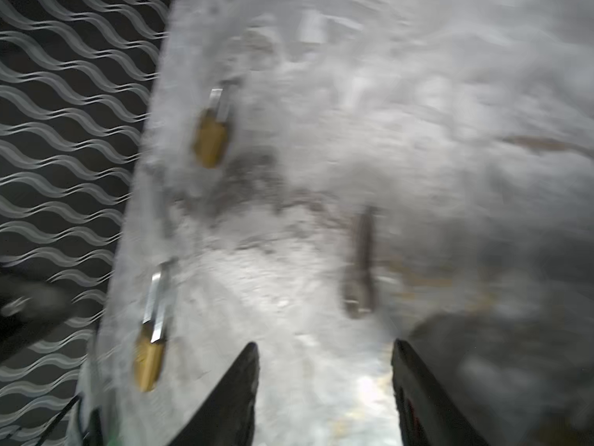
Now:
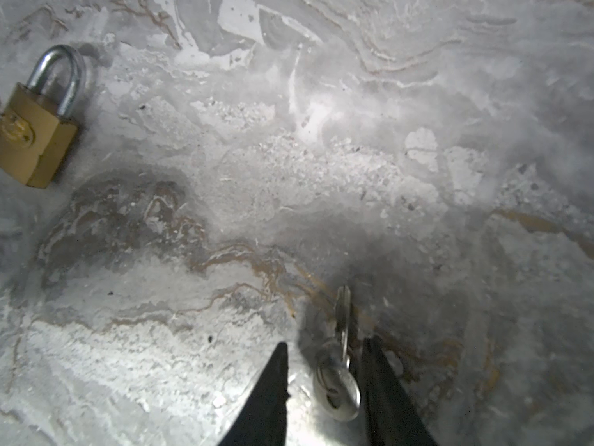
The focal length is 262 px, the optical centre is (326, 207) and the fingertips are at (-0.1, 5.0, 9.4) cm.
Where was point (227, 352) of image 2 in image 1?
[290, 269]
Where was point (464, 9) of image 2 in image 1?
out of view
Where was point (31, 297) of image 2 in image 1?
[204, 234]
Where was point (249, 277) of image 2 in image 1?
[305, 216]
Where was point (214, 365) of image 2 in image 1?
[283, 278]
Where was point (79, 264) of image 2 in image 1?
[224, 213]
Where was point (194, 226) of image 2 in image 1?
[278, 183]
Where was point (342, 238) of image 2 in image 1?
[366, 180]
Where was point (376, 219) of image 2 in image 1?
[391, 162]
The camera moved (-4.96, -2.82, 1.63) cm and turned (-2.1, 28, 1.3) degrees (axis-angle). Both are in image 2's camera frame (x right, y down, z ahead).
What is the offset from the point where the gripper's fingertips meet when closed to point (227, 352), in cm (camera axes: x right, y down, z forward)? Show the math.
Match in image 1: (290, 269)
Lens distortion: small
Without the rotation = (290, 269) rotated by (2.1, -28, -1.3) degrees = (140, 274)
Disparity in x = 140 - 227 = -87 px
Pixels from centre = 140 - 326 = -186 px
Depth = (focal length * move right - pixels from centre * move ahead) / disparity = (262 * (-4.96) - (-186) * 1.63) / (-87) = (-1299.52 - (-303.18)) / (-87) = -996.34 / (-87) = 11.5 cm
Right of the camera ~ -4.3 cm
Down from the camera ~ 6.0 cm
From the fingertips = (right, down, depth) - fingertips = (-4.3, 6.0, 11.5) - (-0.1, 5.0, 9.4) = (-4.2, 1.0, 2.1) cm
Would closing now pinch that exact spot? maybe
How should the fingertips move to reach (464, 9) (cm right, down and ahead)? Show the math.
Match in image 1: out of view, so can't triangulate
Depth by eye ~ 10.2 cm
Right of the camera ~ 5.4 cm
Down from the camera ~ -7.2 cm
From the fingertips = (right, down, depth) - fingertips = (5.4, -7.2, 10.2) - (-0.1, 5.0, 9.4) = (5.5, -12.2, 0.8) cm
Would closing now pinch that exact spot? no
